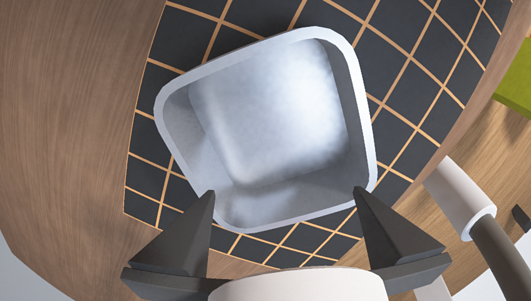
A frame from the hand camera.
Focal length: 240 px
whats the distance to the bin at pixel (273, 129) from the gripper fingers
(Unit: metres) Digits only. -> 0.113
whats the distance to the spot at pixel (143, 126) from the gripper fingers
(Unit: metres) Digits only. -> 0.185
whats the distance to the spot at pixel (94, 38) from the gripper fingers
(Unit: metres) Digits only. -> 0.243
